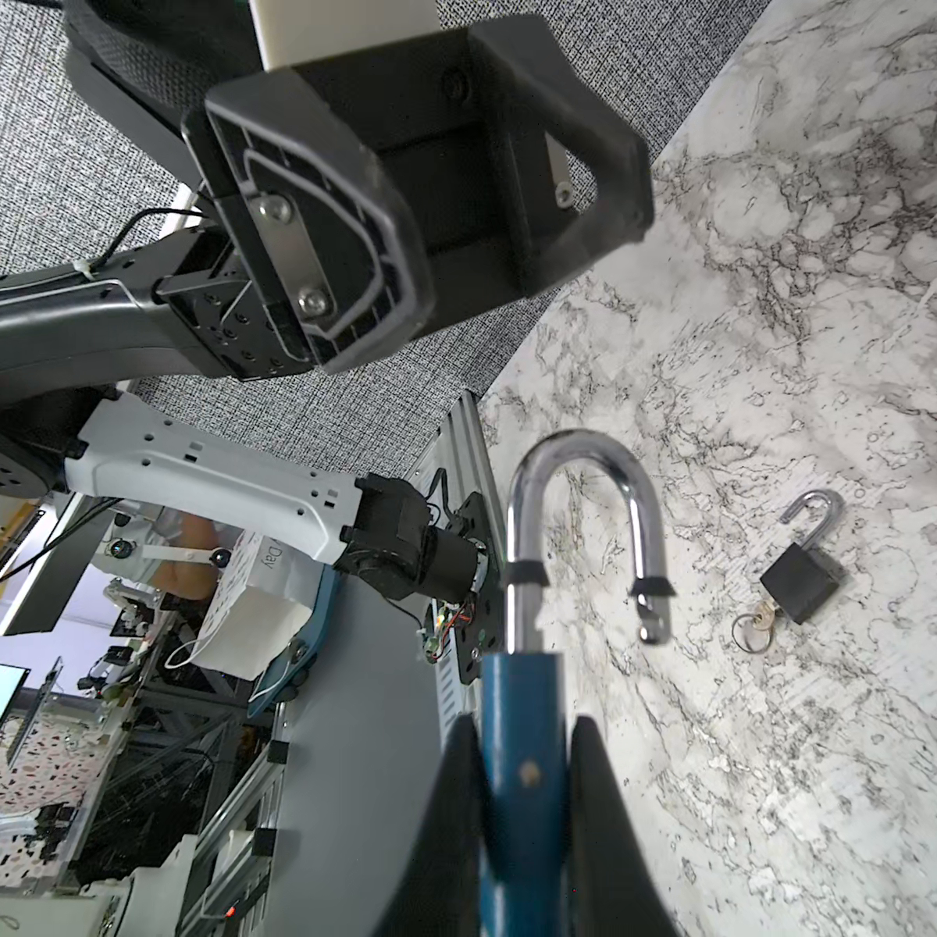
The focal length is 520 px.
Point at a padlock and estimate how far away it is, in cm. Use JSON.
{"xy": [801, 580], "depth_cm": 27.4}
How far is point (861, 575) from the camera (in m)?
0.26
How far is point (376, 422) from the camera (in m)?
0.79
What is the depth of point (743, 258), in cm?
42.6
